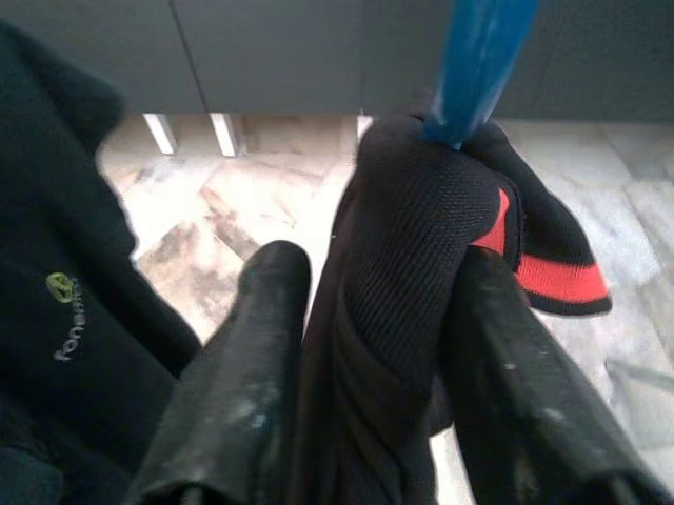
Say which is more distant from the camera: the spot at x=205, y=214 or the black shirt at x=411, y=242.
That's the spot at x=205, y=214.
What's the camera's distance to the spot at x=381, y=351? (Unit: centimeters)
Roughly 7.6 cm from the viewpoint.
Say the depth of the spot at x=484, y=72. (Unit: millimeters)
67 mm from the camera.
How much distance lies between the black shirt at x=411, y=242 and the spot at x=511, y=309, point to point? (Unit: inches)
The distance is about 0.8 in.
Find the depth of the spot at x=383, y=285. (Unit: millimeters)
76 mm from the camera.
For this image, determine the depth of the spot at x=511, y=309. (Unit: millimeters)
The camera is 70 mm from the spot at x=511, y=309.
